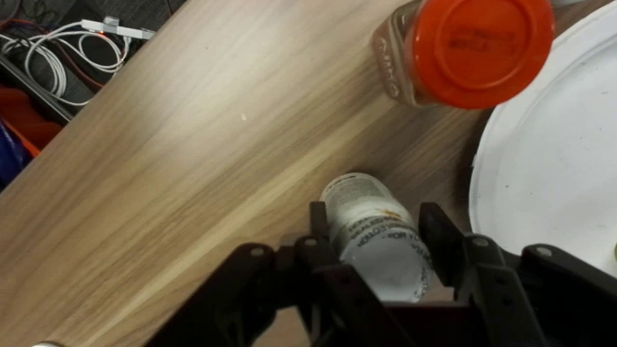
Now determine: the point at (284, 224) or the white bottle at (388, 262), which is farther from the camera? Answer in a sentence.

In terms of distance to the camera, between the point at (284, 224) and the white bottle at (388, 262) the larger belongs to the point at (284, 224).

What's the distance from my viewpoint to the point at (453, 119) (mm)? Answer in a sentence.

The point at (453, 119) lies at roughly 223 millimeters from the camera.

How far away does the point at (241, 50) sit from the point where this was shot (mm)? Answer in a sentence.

Seen from the camera, the point at (241, 50) lies at a depth of 220 millimeters.

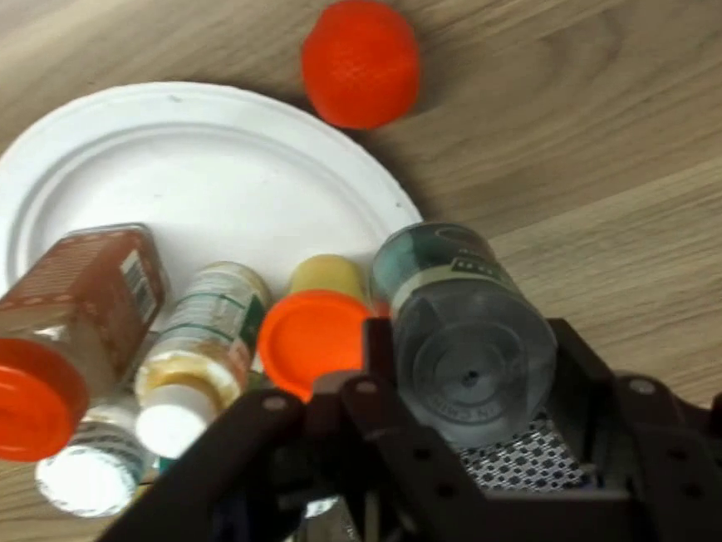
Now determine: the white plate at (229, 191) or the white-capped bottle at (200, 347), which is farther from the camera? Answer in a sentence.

In terms of distance to the camera, between the white plate at (229, 191) and the white-capped bottle at (200, 347) the larger belongs to the white plate.

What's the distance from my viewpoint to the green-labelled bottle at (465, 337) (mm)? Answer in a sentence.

The green-labelled bottle at (465, 337) lies at roughly 146 millimeters from the camera.

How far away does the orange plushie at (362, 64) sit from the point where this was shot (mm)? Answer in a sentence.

Seen from the camera, the orange plushie at (362, 64) lies at a depth of 205 millimeters.

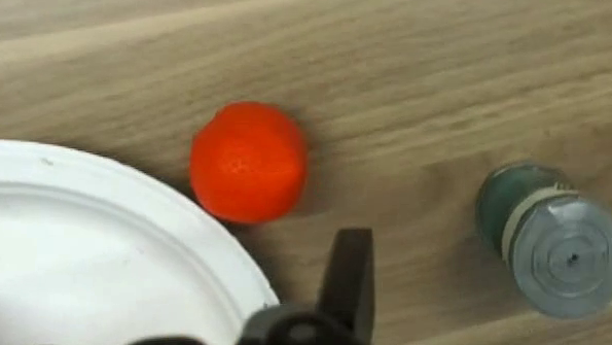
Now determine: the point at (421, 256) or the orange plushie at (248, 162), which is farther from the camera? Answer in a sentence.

In terms of distance to the camera, between the point at (421, 256) and the orange plushie at (248, 162) the larger belongs to the point at (421, 256).

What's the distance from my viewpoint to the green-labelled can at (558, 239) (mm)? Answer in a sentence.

The green-labelled can at (558, 239) lies at roughly 254 millimeters from the camera.

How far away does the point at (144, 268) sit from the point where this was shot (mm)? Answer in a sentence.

Seen from the camera, the point at (144, 268) lies at a depth of 326 millimeters.

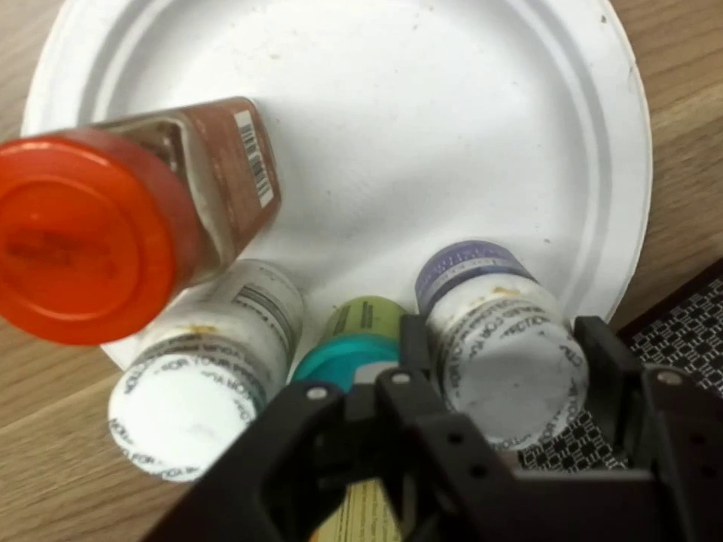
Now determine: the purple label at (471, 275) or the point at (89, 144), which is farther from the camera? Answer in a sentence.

In terms of distance to the camera, between the purple label at (471, 275) and the point at (89, 144) the larger belongs to the purple label at (471, 275).

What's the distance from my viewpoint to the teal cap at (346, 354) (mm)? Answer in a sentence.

The teal cap at (346, 354) lies at roughly 168 millimeters from the camera.

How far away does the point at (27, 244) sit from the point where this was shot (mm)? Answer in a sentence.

Seen from the camera, the point at (27, 244) lies at a depth of 112 millimeters.

